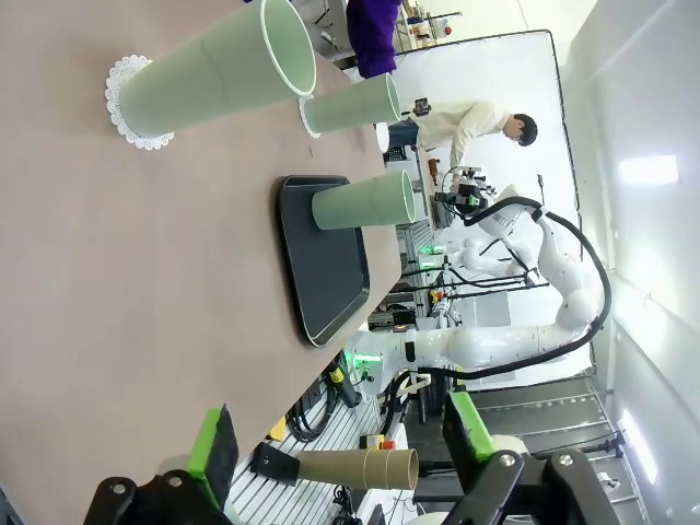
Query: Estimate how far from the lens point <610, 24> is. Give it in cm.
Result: Its depth is about 273 cm.
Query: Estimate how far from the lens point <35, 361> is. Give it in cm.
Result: Its depth is about 20 cm.
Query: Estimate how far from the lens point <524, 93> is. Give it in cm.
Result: Its depth is about 307 cm.
